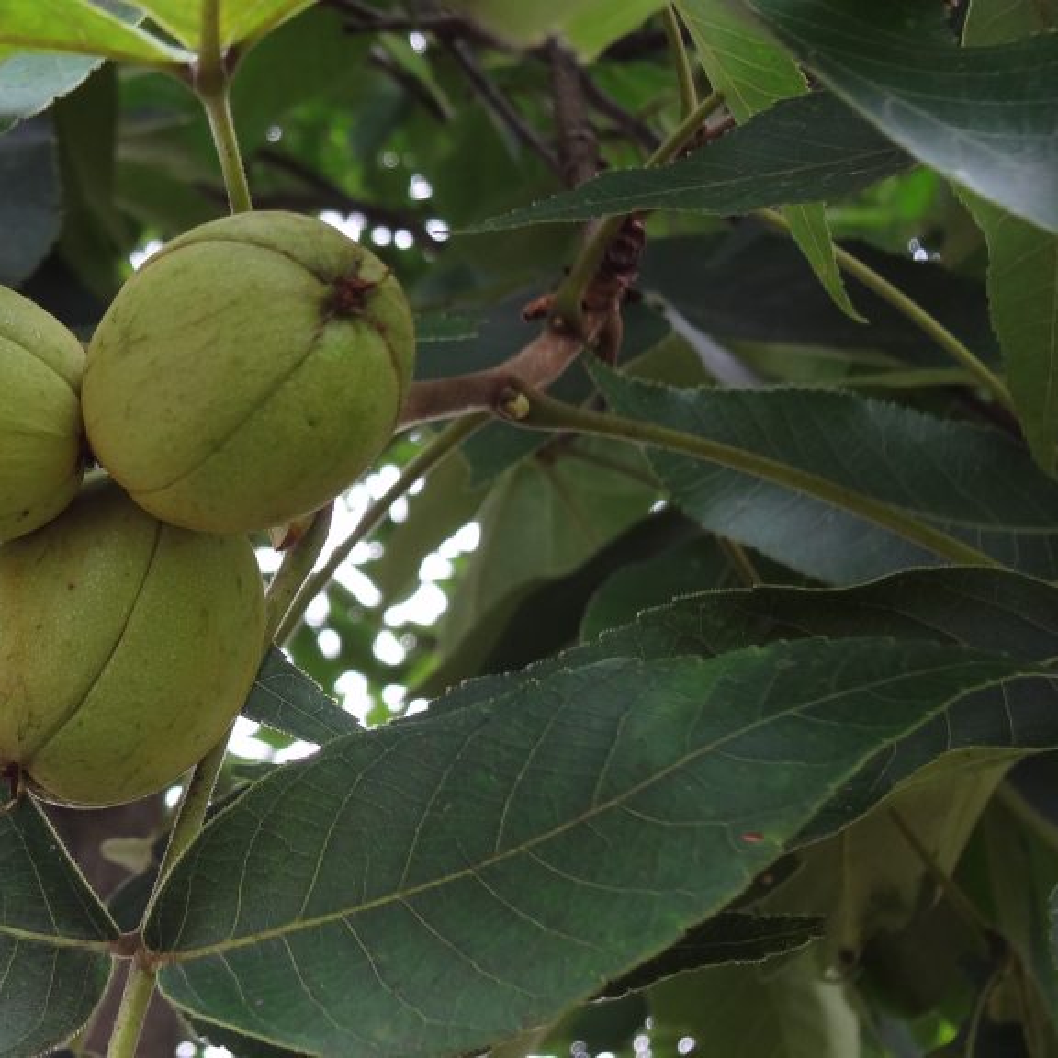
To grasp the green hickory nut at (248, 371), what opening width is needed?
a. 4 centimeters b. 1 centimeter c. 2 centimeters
a. 4 centimeters

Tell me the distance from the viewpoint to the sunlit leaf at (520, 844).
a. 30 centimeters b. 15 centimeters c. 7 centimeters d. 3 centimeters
a. 30 centimeters

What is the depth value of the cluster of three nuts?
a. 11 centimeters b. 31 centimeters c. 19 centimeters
b. 31 centimeters

